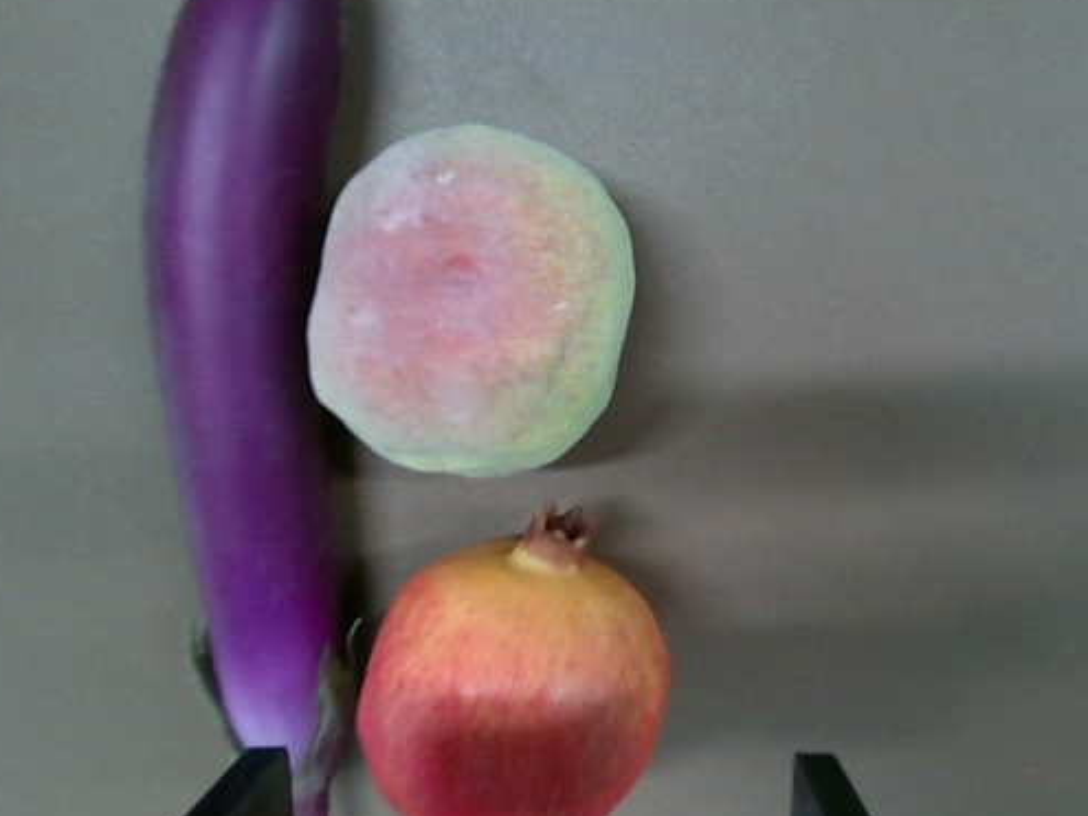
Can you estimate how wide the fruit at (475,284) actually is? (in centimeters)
About 6.5 cm.

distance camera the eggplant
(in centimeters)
About 18.9 cm.

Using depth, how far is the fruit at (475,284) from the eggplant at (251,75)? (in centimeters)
About 7.6 cm.

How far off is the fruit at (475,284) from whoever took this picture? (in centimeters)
About 17.0 cm.

